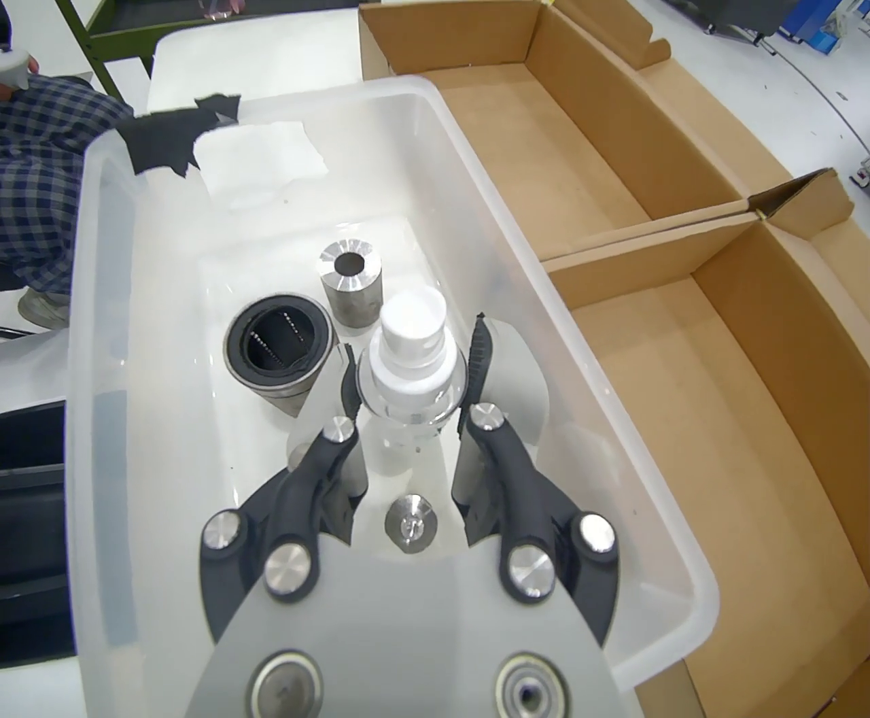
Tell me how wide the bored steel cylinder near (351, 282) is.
33 millimetres
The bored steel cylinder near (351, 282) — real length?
57 millimetres
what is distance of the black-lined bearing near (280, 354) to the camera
192 millimetres
